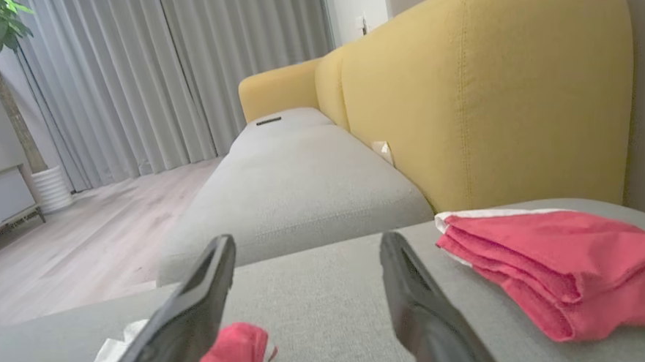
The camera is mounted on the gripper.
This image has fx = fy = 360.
Estimate the distance between the camera and the point at <140, 270>. (in cm) Roughly is fine. Write numbers in words.

one hundred forty-six centimetres

Does the yellow backrest seen at <478, 85> fall at a range of less than 40 centimetres from the camera?

no

How far does the point at <277, 142> lie from the point of view of this shot? (in cm) Roughly is fine. Write numbers in words.

one hundred forty-three centimetres

what is distance of the point at <58, 343> to the camera
(in cm) Roughly is fine. Write numbers in words.

thirty-seven centimetres

From where this photo was taken, how far away is the point at <195, 211>? (in cm) Roughly is fine. Write numbers in words.

eighty-one centimetres

The point at <60, 360> or the point at <42, 22>: which one is nearer the camera?

the point at <60, 360>

the depth at the point at <84, 131>? (in cm) Roughly is fine. Write numbers in words.

three hundred sixty-eight centimetres

